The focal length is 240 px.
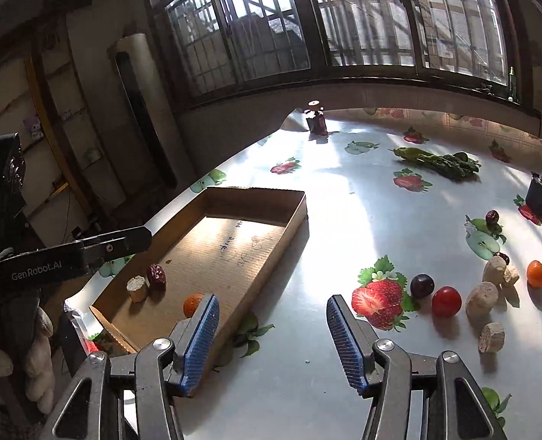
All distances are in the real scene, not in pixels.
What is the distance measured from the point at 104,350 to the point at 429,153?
65.2cm

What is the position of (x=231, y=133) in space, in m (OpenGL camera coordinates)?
(-0.312, 0.684, -1.743)

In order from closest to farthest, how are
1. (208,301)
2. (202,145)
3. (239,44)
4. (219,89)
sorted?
(208,301)
(239,44)
(219,89)
(202,145)

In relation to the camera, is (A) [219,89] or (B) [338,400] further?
(A) [219,89]

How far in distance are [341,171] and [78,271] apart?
441mm

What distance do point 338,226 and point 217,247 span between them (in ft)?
0.58

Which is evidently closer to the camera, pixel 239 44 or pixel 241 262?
pixel 241 262

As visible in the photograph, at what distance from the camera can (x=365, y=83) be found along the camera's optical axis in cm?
104.8

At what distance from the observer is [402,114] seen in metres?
0.55

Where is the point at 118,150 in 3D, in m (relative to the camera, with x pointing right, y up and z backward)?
(-1.269, 0.609, -1.606)

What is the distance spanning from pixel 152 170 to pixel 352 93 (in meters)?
1.69

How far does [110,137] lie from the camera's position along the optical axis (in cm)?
151.7

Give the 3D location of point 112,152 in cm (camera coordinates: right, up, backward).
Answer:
(-131.6, 58.8, -157.4)

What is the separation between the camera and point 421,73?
2.965 ft

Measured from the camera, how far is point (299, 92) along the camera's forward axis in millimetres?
1284

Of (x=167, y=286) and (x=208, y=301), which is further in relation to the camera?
(x=167, y=286)

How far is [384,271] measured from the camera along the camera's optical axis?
0.24 metres

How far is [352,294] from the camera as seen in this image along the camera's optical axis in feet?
0.74

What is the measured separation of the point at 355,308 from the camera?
0.695 feet

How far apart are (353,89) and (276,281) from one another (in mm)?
1250

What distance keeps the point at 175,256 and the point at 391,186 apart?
37.8cm

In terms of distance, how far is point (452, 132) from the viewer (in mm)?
468

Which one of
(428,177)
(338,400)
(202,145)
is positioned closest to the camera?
(338,400)
